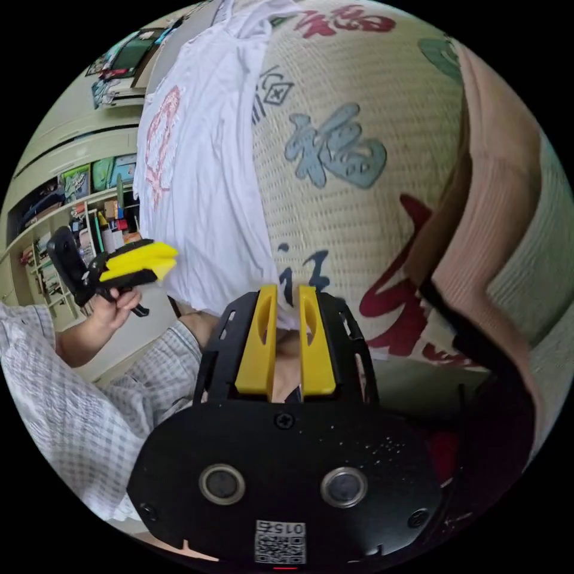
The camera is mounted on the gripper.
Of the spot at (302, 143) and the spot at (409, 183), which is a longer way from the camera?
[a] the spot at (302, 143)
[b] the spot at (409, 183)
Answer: [a] the spot at (302, 143)
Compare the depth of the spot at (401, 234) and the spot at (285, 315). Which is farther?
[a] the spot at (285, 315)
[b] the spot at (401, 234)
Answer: [a] the spot at (285, 315)
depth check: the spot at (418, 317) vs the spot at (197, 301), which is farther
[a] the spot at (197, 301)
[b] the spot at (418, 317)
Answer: [a] the spot at (197, 301)
